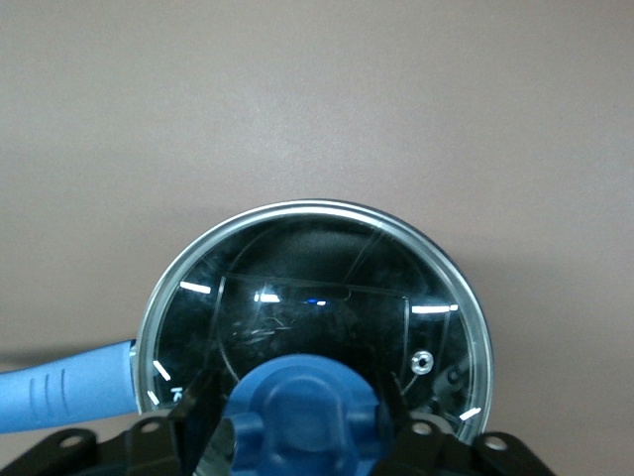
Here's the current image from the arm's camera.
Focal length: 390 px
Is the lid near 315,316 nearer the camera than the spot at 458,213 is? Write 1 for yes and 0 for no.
1

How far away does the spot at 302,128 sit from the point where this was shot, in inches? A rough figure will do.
It's 10 in away.

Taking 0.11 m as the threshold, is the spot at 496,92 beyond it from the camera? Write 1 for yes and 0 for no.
1

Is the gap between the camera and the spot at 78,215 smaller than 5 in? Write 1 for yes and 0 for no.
0

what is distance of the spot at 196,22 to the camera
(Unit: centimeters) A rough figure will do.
Its depth is about 25 cm.

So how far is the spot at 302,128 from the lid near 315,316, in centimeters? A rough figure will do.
Estimated: 13 cm.

